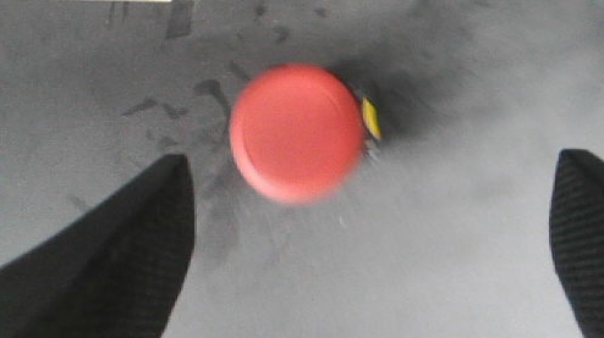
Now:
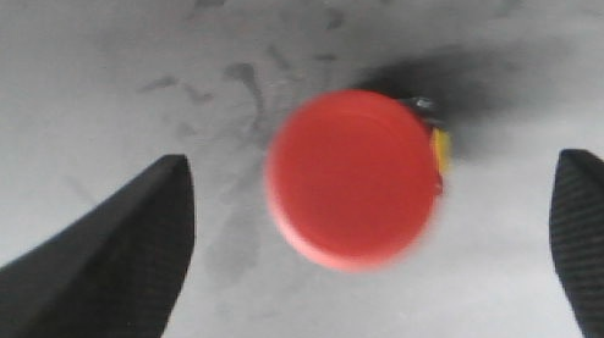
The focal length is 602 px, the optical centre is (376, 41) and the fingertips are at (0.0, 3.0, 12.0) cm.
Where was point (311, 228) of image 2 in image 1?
[267, 168]
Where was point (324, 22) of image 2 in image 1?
[274, 38]
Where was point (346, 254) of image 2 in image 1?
[296, 181]
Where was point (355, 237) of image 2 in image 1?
[301, 169]
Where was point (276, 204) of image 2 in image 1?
[243, 161]
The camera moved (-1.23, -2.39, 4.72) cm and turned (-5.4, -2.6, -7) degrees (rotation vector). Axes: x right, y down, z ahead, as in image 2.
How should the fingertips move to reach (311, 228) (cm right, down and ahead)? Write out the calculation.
In image 1: (267, 168)
Lens distortion: small
Corrected for the turn = (267, 168) rotated by (5.4, 2.6, 7) degrees = (285, 97)
Disparity in y = 97 - 228 = -131 px
Pixels from centre = 97 - 41 = 56 px
Depth = (focal length * move down - pixels from centre * move ahead) / disparity = (602 * (-2.39) - 56 * 4.72) / (-131) = (-1438.78 - 264.32) / (-131) = -1703.1 / (-131) = 13.0 cm
Right of the camera = (x - centre x) * depth / focal length = (311 - 376) * 13.0 / 602 = -1.4 cm
Down from the camera = (y - centre y) * depth / focal length = (228 - 41) * 13.0 / 602 = 4.0 cm
From the fingertips = (right, down, depth) - fingertips = (-1.4, 4.0, 13.0) - (0.0, 3.0, 12.0) = (-1.4, 1.0, 1.0) cm
Between the fingers? maybe
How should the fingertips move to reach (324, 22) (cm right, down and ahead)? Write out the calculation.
In image 1: (274, 38)
Lens distortion: small
Corrected for the turn = (274, 38) rotated by (5.4, 2.6, 7) degrees = (306, -29)
Disparity in y = -29 - 22 = -51 px
Pixels from centre = -29 - 41 = -70 px
Depth = (focal length * move down - pixels from centre * move ahead) / disparity = (602 * (-2.39) - (-70) * 4.72) / (-51) = (-1438.78 - (-330.4)) / (-51) = -1108.38 / (-51) = 21.7 cm
Right of the camera = (x - centre x) * depth / focal length = (324 - 376) * 21.7 / 602 = -1.9 cm
Down from the camera = (y - centre y) * depth / focal length = (22 - 41) * 21.7 / 602 = -0.7 cm
From the fingertips = (right, down, depth) - fingertips = (-1.9, -0.7, 21.7) - (0.0, 3.0, 12.0) = (-1.9, -3.7, 9.7) cm
Between the fingers? no
